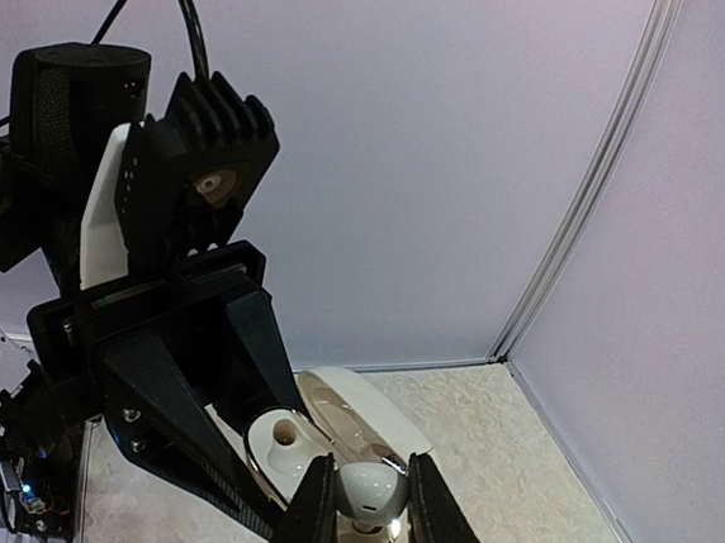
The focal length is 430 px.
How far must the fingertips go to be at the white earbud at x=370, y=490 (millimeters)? 10 mm.
